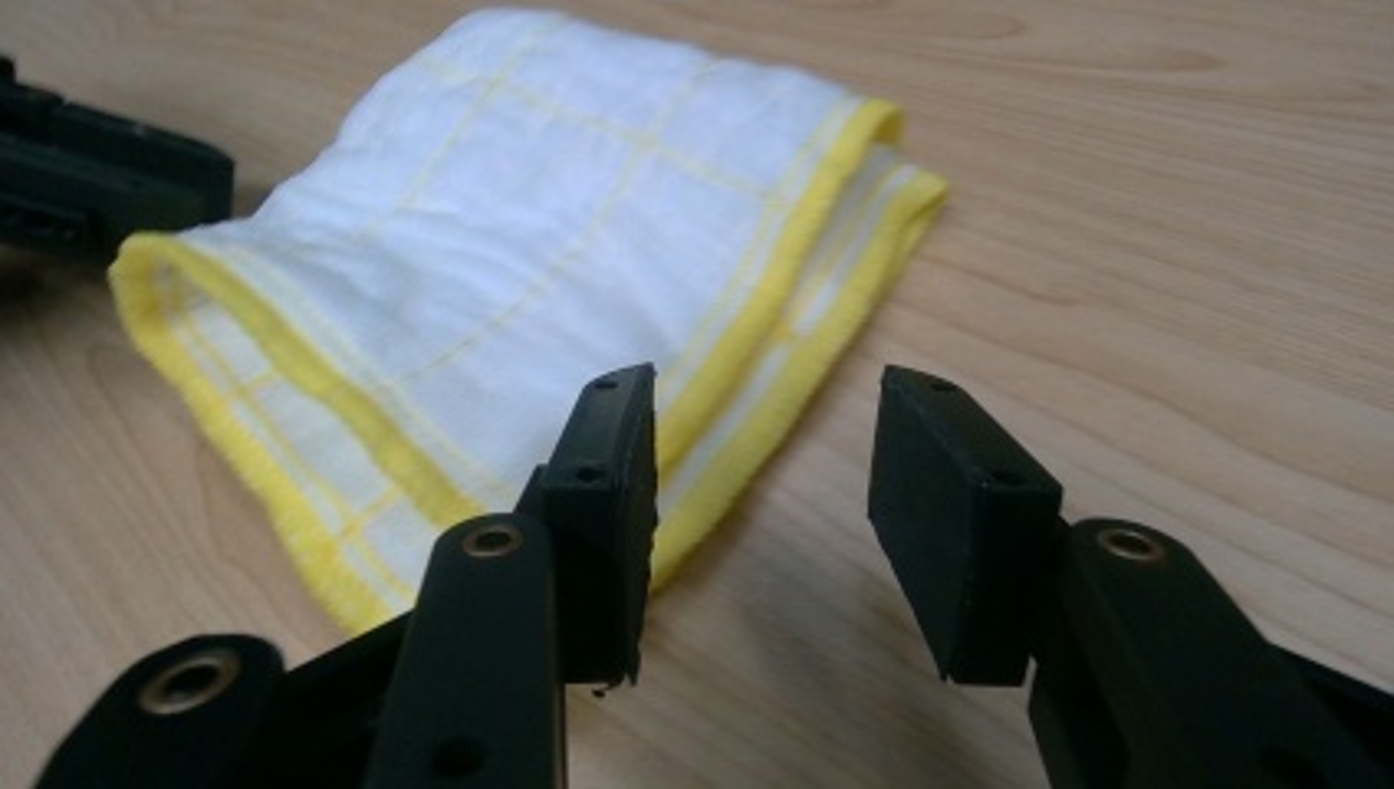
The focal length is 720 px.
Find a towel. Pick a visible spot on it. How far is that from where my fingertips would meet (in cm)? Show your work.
Where the fingertips would meet: pixel (752, 435), depth ≈ 11.2 cm
Towel: pixel (593, 202), depth ≈ 15.7 cm
Forward = object depth - fingertip depth = 15.7 - 11.2 = 4.5 cm
Right of the fingertips ≈ -3.1 cm
Down from the fingertips ≈ -4.9 cm
Distance = √(forward² + right² + down²) = √(4.5² + (-3.1)² + (-4.9)²) = 7.3 cm
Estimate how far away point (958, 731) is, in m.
0.11
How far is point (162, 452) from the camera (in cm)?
16.5
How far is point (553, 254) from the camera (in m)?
0.15
